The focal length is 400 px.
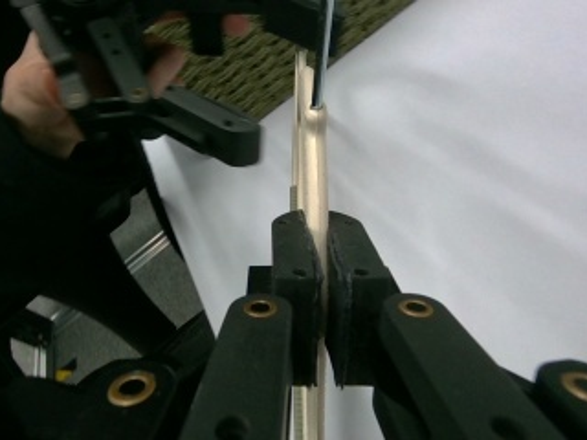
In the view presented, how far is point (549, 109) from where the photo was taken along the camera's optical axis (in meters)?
0.24

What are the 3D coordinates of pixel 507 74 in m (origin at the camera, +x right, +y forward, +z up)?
(0.142, 0.269, 0.097)

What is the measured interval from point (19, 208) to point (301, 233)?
0.26 meters

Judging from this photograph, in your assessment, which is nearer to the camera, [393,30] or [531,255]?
[531,255]

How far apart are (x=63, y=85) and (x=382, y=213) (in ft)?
0.59

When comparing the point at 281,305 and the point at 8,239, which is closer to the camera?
the point at 281,305

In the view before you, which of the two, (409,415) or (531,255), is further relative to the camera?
(531,255)

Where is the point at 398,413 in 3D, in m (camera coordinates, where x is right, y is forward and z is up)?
(0.017, 0.064, -0.031)

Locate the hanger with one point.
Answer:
[310, 173]

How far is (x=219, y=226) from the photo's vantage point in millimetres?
308

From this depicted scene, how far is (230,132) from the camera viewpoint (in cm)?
14.2

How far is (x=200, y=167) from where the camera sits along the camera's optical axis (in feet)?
1.22

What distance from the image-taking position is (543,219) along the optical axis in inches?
7.90

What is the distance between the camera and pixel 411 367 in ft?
0.19

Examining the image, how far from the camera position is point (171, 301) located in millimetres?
1235

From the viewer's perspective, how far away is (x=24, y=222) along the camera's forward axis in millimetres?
284

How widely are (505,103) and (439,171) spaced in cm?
6.2

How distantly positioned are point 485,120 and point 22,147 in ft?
0.96
